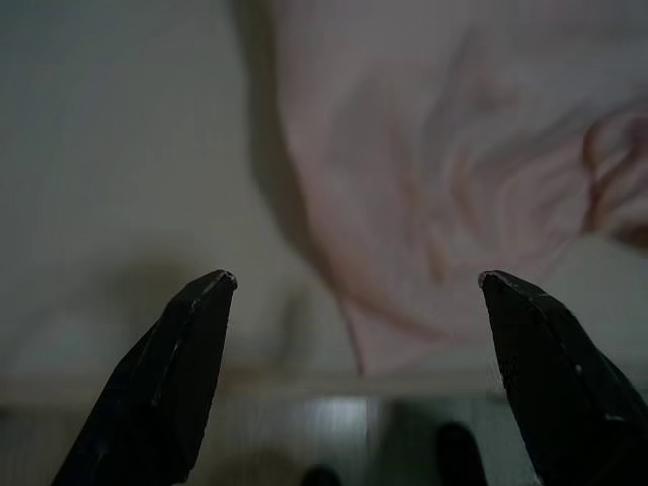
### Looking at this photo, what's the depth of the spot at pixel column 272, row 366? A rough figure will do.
Around 0.23 m

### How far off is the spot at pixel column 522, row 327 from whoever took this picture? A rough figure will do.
Around 0.09 m

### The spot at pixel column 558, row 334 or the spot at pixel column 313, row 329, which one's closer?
The spot at pixel column 558, row 334

